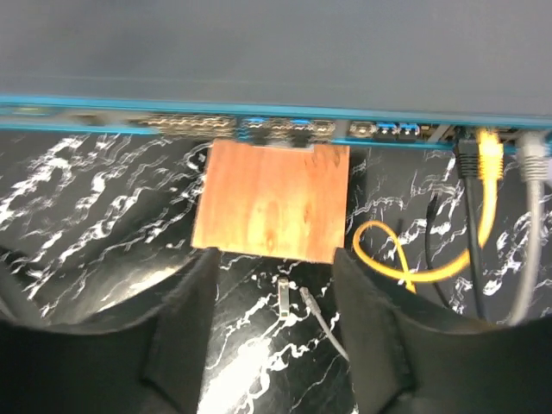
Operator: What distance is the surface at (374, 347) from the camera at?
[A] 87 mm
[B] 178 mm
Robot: A
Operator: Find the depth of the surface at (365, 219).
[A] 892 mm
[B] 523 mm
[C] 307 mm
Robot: B
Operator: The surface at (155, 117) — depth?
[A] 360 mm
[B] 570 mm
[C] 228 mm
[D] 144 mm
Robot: C
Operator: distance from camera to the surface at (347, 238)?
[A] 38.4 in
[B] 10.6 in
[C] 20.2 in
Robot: C
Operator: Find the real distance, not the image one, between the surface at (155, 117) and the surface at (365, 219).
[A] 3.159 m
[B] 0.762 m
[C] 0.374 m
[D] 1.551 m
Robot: C
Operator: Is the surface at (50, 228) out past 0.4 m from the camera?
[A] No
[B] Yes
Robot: B
